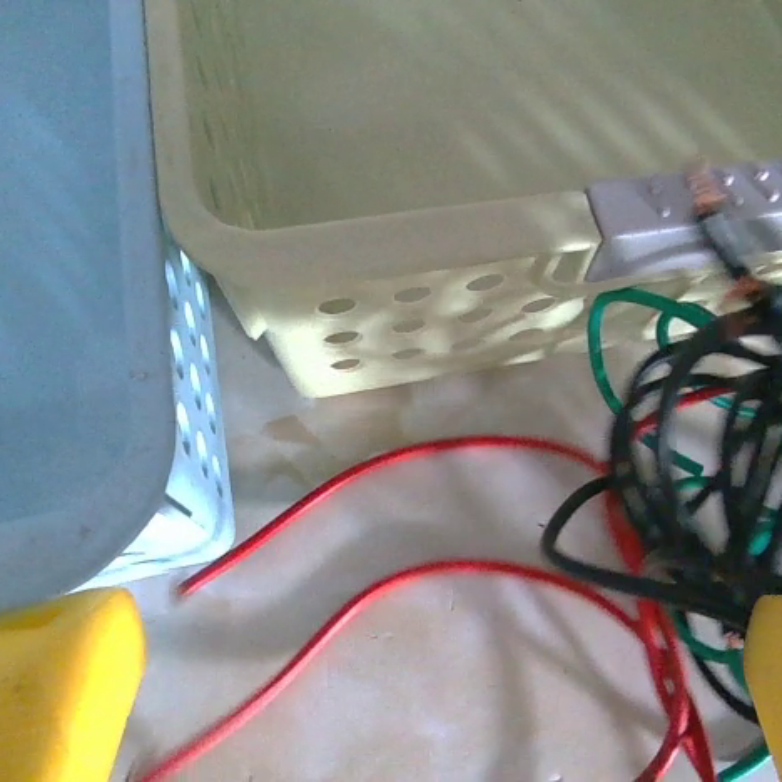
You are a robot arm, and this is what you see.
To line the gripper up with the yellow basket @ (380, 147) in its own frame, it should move 0.02 metres left and 0.05 metres up.
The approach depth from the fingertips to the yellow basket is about 0.15 metres.
